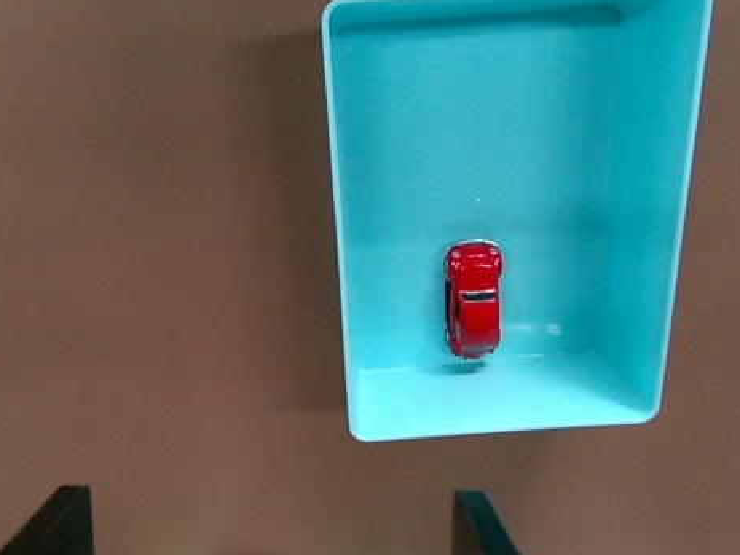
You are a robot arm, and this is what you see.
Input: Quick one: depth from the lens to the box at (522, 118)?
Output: 50.7 cm.
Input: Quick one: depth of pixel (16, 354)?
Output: 54.0 cm.
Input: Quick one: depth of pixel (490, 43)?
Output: 48.4 cm.
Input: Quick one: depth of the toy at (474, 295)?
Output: 51.3 cm.
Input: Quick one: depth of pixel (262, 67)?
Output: 48.4 cm.
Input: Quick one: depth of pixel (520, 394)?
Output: 52.0 cm.
